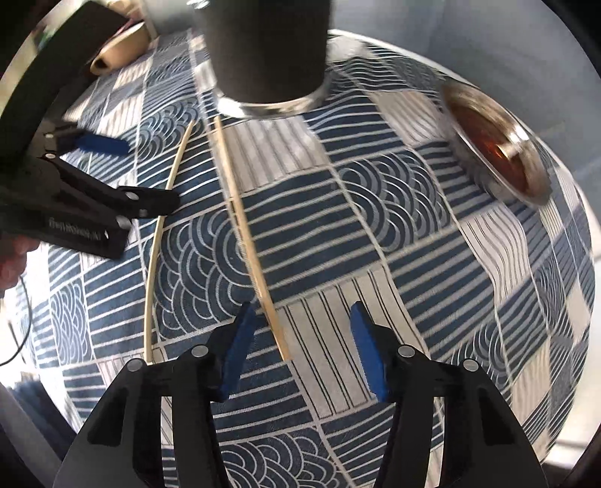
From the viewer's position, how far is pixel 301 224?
5.50 inches

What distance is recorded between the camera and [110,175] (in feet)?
0.509

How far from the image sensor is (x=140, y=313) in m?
0.123

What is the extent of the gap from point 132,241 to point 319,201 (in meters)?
0.138

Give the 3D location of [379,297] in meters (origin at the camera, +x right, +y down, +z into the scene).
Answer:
(0.046, 0.028, 0.127)

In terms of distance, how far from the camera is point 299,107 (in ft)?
0.548

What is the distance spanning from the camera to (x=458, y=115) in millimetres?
151

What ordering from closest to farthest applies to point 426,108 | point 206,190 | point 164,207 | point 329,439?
1. point 329,439
2. point 164,207
3. point 206,190
4. point 426,108

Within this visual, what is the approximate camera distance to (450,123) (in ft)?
0.406

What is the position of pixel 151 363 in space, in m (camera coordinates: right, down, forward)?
(-0.095, 0.073, 0.113)

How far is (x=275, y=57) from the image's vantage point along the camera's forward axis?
118 mm

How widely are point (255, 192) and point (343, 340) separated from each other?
10.5cm

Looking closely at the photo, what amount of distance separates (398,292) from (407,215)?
52 mm

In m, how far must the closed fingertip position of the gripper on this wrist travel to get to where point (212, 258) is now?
0.063

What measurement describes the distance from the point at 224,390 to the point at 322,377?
0.071 meters

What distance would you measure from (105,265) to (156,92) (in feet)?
0.695

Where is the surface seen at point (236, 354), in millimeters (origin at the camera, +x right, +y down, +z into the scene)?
(-24, 39, 78)

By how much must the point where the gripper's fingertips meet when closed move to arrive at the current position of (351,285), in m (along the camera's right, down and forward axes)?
(0.028, -0.016, 0.000)

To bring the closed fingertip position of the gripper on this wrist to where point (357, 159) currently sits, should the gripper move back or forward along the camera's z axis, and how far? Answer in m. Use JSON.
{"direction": "forward", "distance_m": 0.025}

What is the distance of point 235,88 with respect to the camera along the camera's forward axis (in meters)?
0.146

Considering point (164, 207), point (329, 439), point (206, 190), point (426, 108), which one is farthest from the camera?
point (426, 108)

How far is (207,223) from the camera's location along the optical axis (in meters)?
0.140

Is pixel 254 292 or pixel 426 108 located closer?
pixel 254 292

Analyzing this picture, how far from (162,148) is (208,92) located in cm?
7.9

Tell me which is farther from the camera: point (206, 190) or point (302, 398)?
point (206, 190)

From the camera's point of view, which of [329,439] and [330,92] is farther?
[330,92]

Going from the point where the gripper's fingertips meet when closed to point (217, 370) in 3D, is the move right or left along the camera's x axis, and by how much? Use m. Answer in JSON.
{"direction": "left", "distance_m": 0.028}
